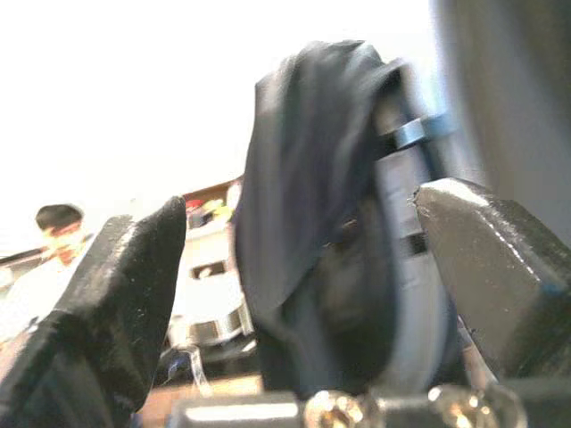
1. How far does pixel (289, 250) lie from the point of view of this shot?
roughly 349mm
2. How far is pixel (255, 144) from where the picture was taken?
roughly 373mm
3. what's the real distance pixel (158, 266) to pixel (255, 144)
roughly 312mm
